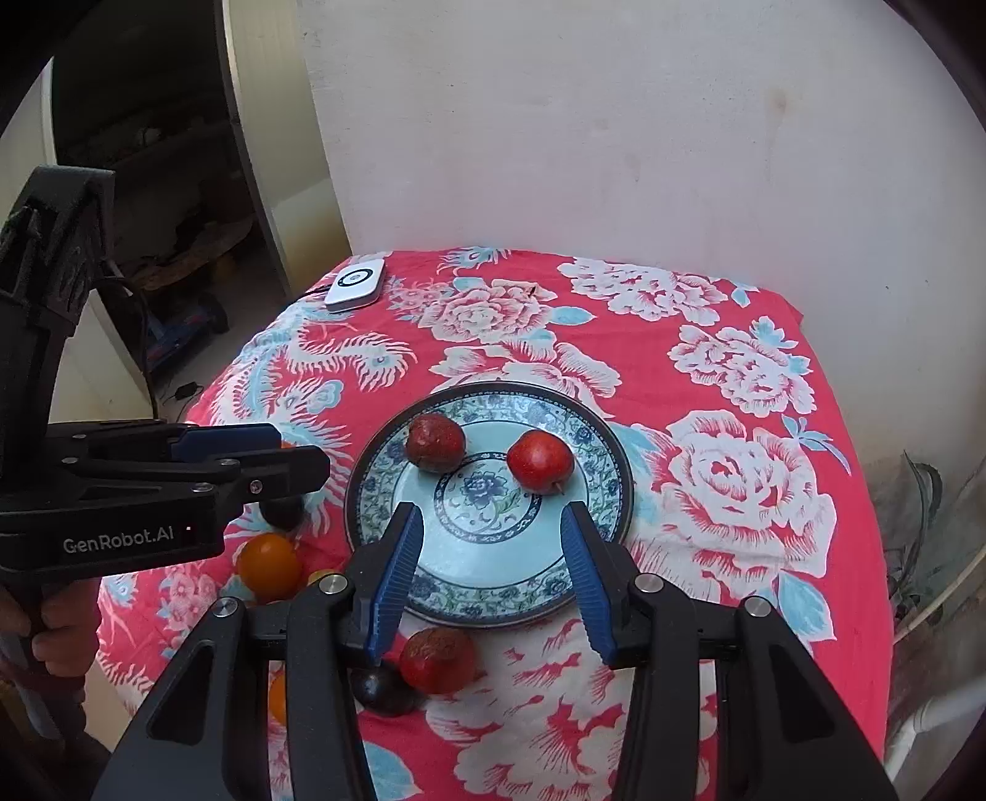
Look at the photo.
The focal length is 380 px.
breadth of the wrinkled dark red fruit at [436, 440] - 31 millimetres
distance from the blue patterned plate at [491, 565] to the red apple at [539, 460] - 55 millimetres
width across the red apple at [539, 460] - 31 millimetres
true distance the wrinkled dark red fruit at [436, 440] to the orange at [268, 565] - 109 millimetres
